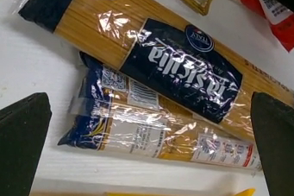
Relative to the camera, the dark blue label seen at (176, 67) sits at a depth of 288 mm.
